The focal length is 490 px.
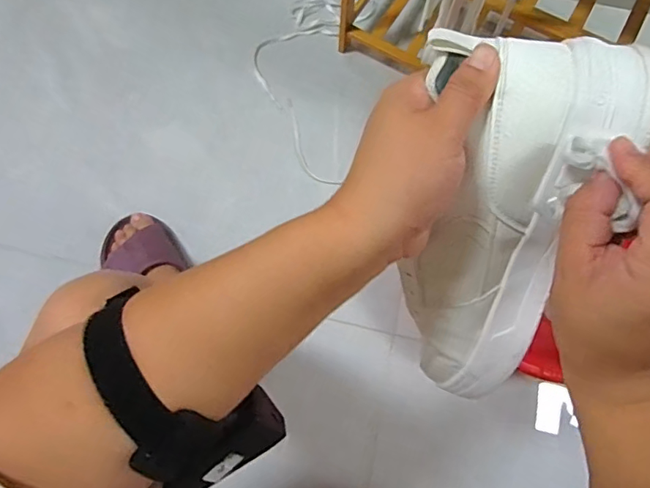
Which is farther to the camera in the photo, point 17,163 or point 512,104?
point 17,163

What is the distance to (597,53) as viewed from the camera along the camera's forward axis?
0.234 metres

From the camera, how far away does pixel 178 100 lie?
892 millimetres

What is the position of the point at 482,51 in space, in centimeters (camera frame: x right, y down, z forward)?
(7.8, -9.6, 23.4)

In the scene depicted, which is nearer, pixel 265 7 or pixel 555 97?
pixel 555 97

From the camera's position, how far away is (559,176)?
0.248 m

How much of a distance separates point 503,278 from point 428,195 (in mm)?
117

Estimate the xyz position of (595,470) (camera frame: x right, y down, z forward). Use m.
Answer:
(0.134, 0.110, 0.252)

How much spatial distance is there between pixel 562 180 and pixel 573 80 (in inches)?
1.98

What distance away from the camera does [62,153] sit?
0.873 meters

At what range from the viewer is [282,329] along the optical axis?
0.240m

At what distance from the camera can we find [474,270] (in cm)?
30.1

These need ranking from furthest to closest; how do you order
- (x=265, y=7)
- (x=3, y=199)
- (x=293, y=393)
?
1. (x=265, y=7)
2. (x=3, y=199)
3. (x=293, y=393)

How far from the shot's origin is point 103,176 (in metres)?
0.871

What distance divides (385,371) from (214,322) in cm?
55.9

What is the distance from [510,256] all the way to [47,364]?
25.2 centimetres

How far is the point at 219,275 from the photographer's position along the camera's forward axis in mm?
239

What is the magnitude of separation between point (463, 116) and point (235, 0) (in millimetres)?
984

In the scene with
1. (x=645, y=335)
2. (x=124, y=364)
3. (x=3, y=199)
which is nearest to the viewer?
(x=645, y=335)

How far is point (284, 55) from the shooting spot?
920 millimetres

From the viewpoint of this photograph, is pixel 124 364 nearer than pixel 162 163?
Yes

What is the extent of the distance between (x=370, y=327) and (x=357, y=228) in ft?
1.777

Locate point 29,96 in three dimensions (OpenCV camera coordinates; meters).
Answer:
(-0.527, -0.267, 0.875)
